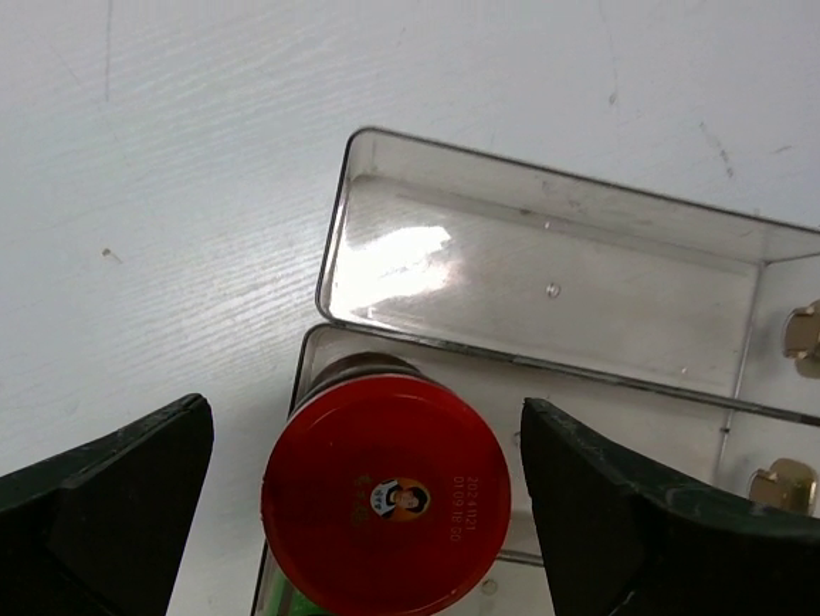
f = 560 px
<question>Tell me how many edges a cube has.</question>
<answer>A cube has 12 edges.</answer>
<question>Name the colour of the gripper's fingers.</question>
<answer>The gripper's fingers are black.</answer>
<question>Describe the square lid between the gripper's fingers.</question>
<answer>The lid is round, not square.</answer>
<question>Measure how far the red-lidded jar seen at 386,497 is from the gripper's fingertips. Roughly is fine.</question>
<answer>About 1 in.</answer>
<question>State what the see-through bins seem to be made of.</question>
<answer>They seem to be made of clear plastic.</answer>
